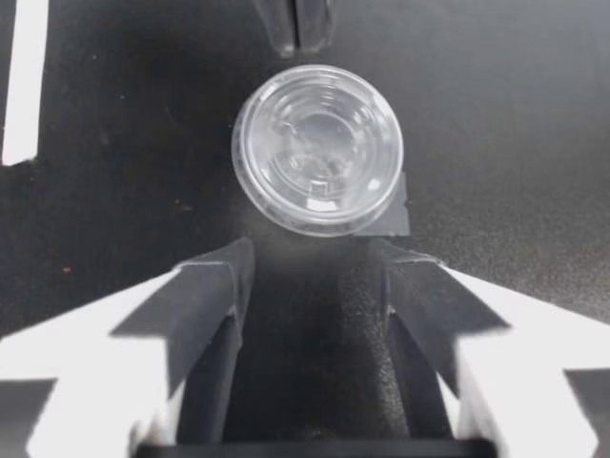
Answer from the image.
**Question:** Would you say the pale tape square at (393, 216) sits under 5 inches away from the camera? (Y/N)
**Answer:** N.

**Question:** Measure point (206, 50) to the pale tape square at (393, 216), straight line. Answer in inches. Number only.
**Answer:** 3.0

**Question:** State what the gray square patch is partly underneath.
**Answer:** the clear round container

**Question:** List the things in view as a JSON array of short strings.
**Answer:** ["clear round plastic container", "gray square patch", "white strip", "black surface", "gripper fingers"]

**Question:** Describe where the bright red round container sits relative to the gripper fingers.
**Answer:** The round container is clear rather than red, and it sits just beyond the tips of the two lower gripper fingers.

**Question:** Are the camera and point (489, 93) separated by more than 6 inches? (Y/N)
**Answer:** Y.

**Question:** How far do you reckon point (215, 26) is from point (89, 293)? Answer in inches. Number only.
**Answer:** 3.5

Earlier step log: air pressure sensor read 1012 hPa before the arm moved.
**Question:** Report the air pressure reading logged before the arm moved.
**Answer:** The air pressure reading was 1012 hPa.

